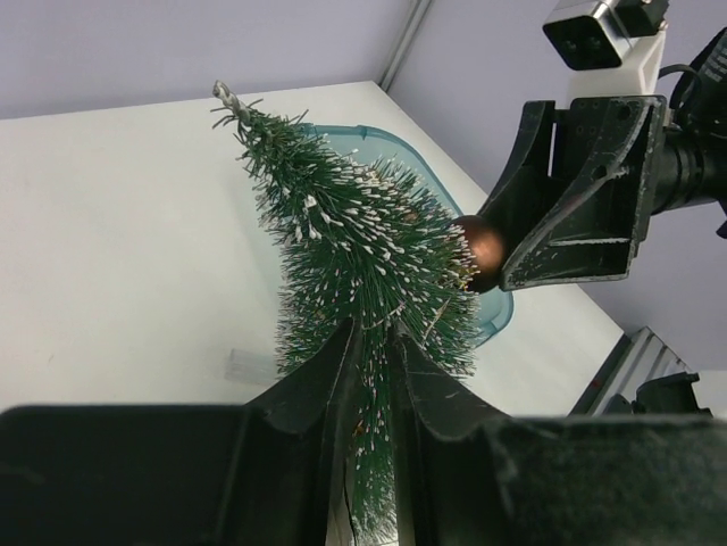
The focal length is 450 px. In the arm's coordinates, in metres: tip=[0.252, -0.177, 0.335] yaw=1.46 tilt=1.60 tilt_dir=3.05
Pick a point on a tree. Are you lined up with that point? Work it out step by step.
Tree: at (375, 253)
Spot straight below the gripper: (372, 330)
Error right in the picture ≈ -0.009 m
Error up in the picture ≈ 0.011 m
Picture right, in the arm's axes = (cos(yaw), sin(yaw)) = (cos(1.46), sin(1.46)) = (0.111, 0.994)
Picture up, in the arm's axes = (-sin(yaw), cos(yaw)) = (-0.994, 0.111)
Move = error right · picture right + error up · picture up = -0.009 · (0.111, 0.994) + 0.011 · (-0.994, 0.111) = (-0.012, -0.008) m
Target = tip + move = (0.252, -0.177) + (-0.012, -0.008) = (0.240, -0.185) m
Length of the move = √((-0.012)² + (-0.008)²) = 0.014 m
Lined up (within 0.02 m)? 0.014 < 0.02, so yes
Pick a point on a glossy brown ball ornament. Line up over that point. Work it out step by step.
Glossy brown ball ornament: at (485, 243)
Spot straight below the gripper: (372, 330)
Error right in the picture ≈ 0.073 m
Error up in the picture ≈ 0.089 m
Picture right, in the arm's axes = (cos(yaw), sin(yaw)) = (cos(1.46), sin(1.46)) = (0.111, 0.994)
Picture up, in the arm's axes = (-sin(yaw), cos(yaw)) = (-0.994, 0.111)
Move = error right · picture right + error up · picture up = 0.073 · (0.111, 0.994) + 0.089 · (-0.994, 0.111) = (-0.080, 0.082) m
Target = tip + move = (0.252, -0.177) + (-0.080, 0.082) = (0.172, -0.095) m
Length of the move = √((-0.080)² + 0.082²) = 0.115 m
Lined up before moving (within 0.02 m)? 0.115 ≥ 0.02, so no
